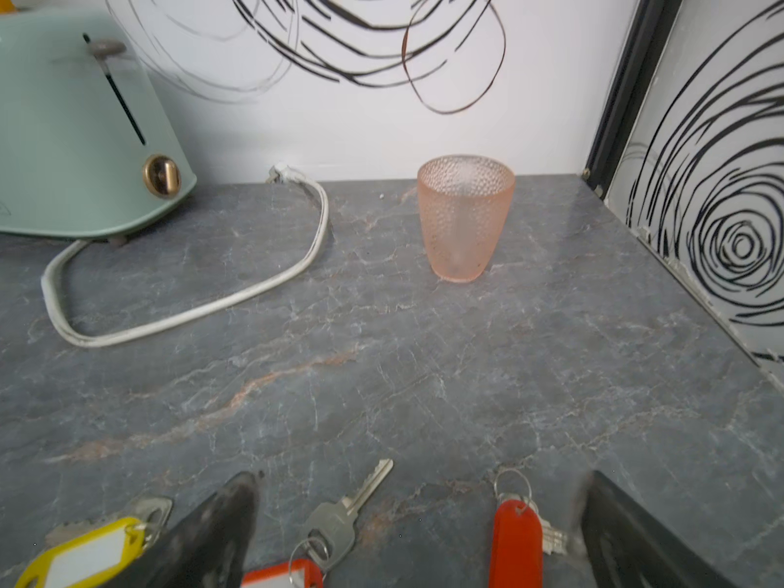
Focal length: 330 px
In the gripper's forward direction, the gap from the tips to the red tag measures 0.025 meters.
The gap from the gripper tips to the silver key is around 0.092 meters.
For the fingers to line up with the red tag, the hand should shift 0.043 meters right.
